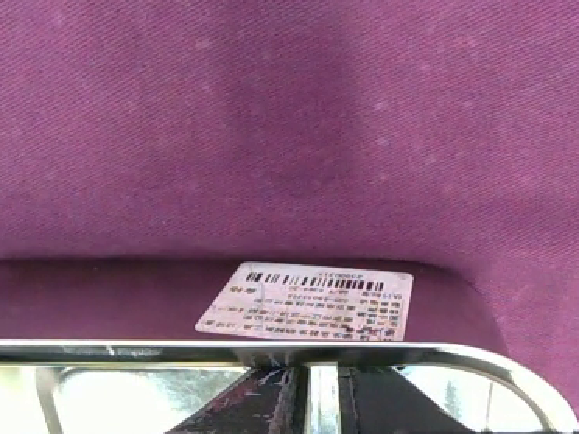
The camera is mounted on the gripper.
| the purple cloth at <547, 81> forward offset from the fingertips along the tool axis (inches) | 0.9 |
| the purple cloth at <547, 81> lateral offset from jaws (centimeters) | right 4.5 |
